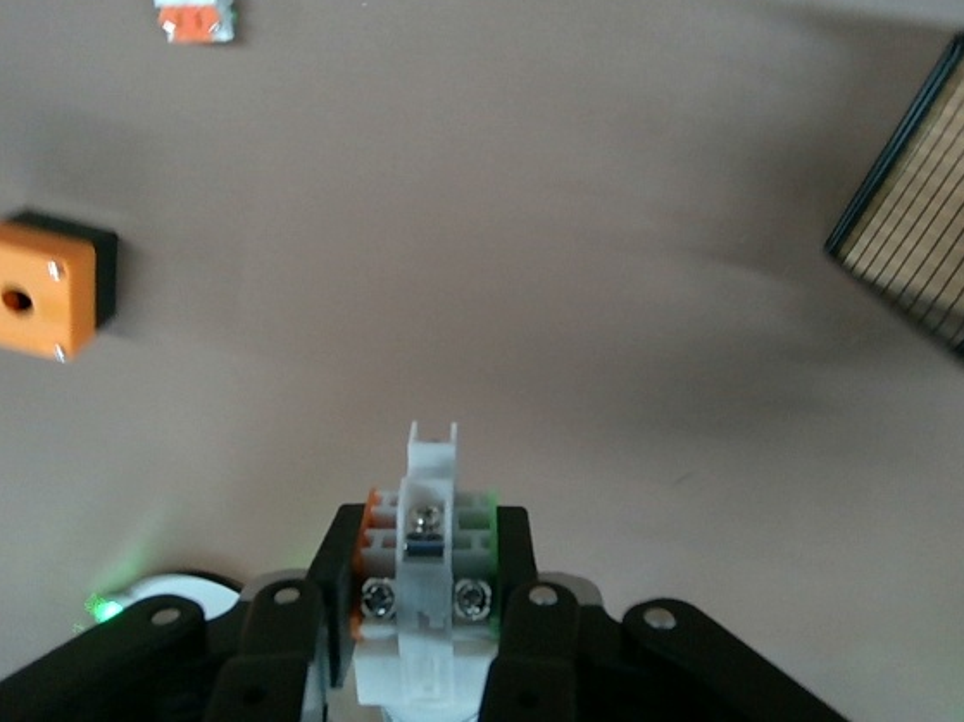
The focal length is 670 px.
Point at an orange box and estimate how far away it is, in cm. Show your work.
Location: (30, 288)
Edge pixels: (35, 355), (39, 213)
Size in the image = √((39 − 35)² + (355 − 213)²) = 142 px
Actual size ≈ 10.1 cm
Distance from the camera = focal length × actual size ÷ size in the image = 670 × 10.1 ÷ 142 = 47.7 cm
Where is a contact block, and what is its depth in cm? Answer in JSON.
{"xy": [428, 557], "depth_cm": 13.0}
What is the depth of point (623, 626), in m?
0.112
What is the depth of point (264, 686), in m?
0.087
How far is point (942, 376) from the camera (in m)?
0.519
